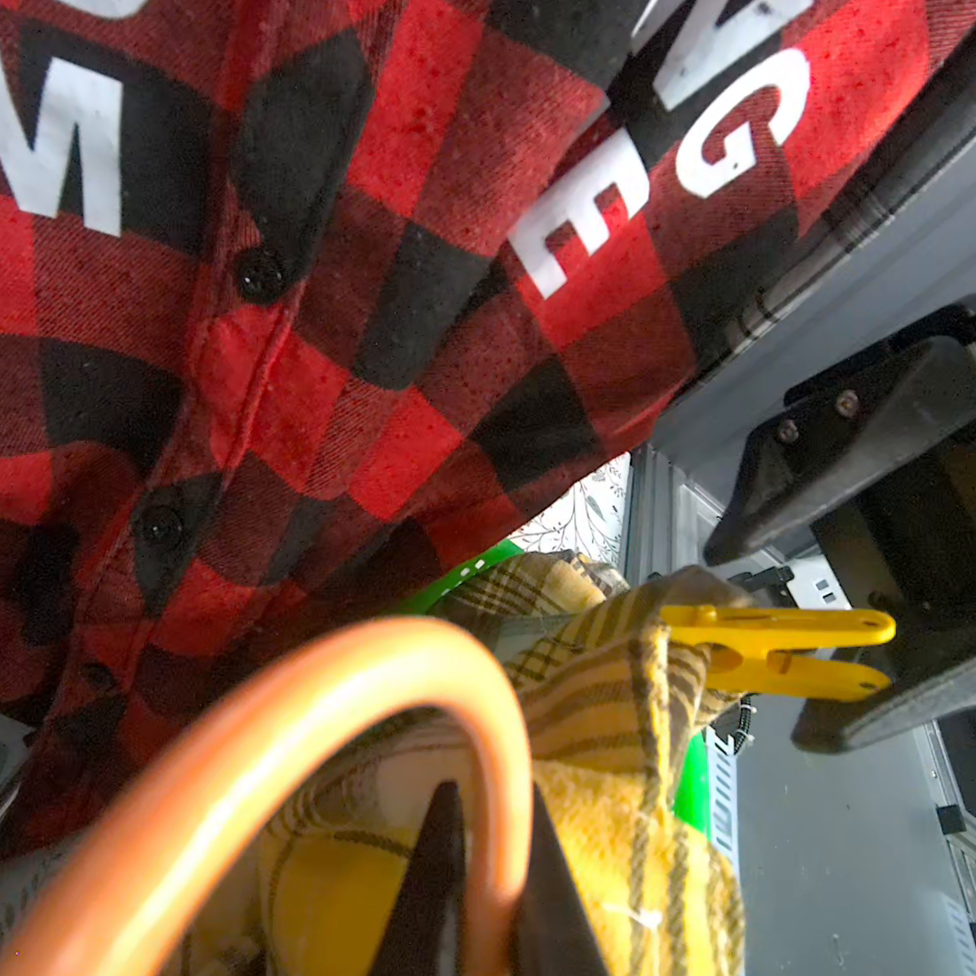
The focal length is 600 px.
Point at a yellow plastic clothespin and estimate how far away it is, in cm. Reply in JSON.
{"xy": [762, 641], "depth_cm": 14.4}
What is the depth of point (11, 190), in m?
0.137
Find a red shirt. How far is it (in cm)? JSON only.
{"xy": [171, 275], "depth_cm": 15.8}
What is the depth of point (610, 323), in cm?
18.1
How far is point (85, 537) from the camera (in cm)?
20.4
